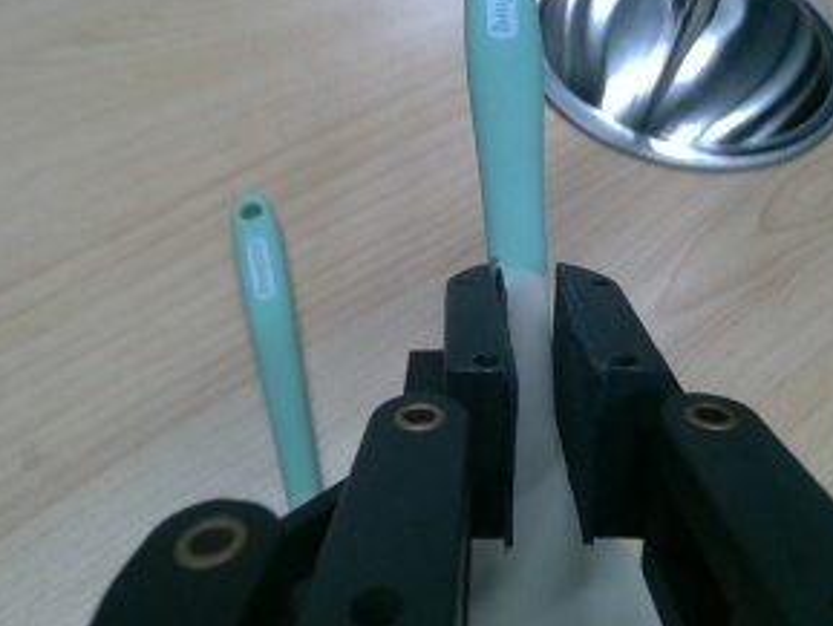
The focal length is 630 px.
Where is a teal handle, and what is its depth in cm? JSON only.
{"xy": [255, 220], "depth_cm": 21.2}
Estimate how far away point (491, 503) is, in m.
0.07
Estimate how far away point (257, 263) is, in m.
0.20
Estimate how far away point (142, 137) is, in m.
0.24
